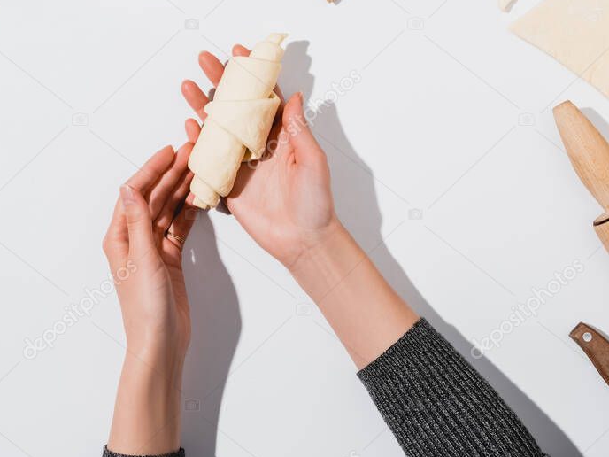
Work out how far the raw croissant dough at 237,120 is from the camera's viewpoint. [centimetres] around 53.9 cm
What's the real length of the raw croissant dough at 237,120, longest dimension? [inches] around 5.4 in
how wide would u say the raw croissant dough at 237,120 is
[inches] around 1.9 in
